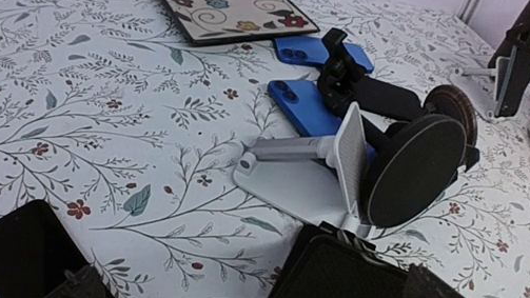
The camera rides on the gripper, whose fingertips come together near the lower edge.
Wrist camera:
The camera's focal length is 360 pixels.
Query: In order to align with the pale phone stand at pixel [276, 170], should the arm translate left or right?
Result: Right.
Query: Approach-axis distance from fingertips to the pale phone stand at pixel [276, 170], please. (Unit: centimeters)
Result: 20.5 cm.
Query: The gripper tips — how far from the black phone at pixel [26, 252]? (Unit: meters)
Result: 0.203 m.
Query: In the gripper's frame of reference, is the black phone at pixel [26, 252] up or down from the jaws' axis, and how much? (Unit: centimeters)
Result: Down: 9.3 cm.
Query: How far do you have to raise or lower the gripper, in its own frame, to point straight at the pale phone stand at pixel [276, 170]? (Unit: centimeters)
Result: Down: 10.0 cm.
